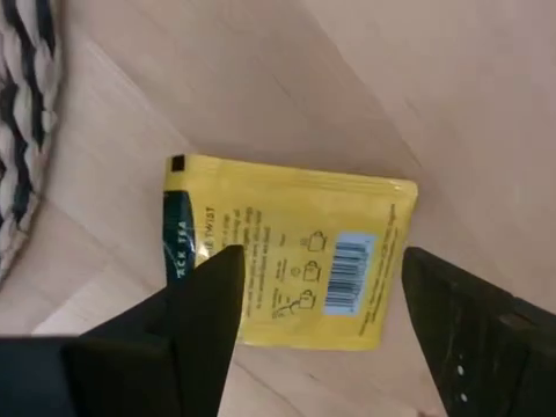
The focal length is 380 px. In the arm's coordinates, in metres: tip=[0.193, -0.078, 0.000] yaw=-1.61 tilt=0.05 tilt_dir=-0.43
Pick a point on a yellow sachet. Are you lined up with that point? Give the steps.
Yellow sachet: at (317, 224)
Going straight down, the gripper lands at: (320, 254)
Error right in the picture ≈ -0.001 m
Error up in the picture ≈ 0.011 m
Picture right, in the arm's axes = (cos(yaw), sin(yaw)) = (cos(-1.61), sin(-1.61)) = (-0.039, -0.999)
Picture up, in the arm's axes = (-sin(yaw), cos(yaw)) = (0.999, -0.039)
Move = error right * picture right + error up * picture up = -0.001 * (-0.039, -0.999) + 0.011 * (0.999, -0.039) = (0.011, 0.001) m
Target = tip + move = (0.193, -0.078) + (0.011, 0.001) = (0.204, -0.077) m
Length of the move = sqrt(0.011^2 + 0.001^2) = 0.011 m
Lined up (within 0.02 m)? 0.011 < 0.02, so yes
